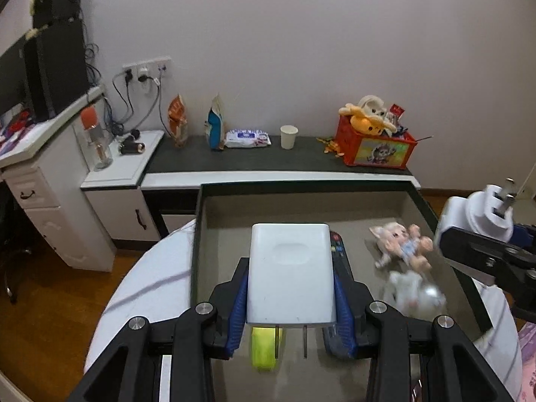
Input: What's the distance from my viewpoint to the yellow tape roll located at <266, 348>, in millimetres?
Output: It's roughly 170 millimetres from the lens.
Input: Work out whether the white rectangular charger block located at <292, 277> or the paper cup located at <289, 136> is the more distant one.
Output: The paper cup, I'd say.
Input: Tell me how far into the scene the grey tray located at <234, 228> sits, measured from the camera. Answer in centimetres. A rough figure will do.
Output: The grey tray located at <234, 228> sits about 28 centimetres away.
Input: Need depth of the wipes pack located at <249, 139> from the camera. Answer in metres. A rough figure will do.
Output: Depth: 0.98 metres.
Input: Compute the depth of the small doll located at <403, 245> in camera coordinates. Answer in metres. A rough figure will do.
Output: I'd say 0.23 metres.
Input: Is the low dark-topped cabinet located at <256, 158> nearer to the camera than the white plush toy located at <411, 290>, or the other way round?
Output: That would be the white plush toy.
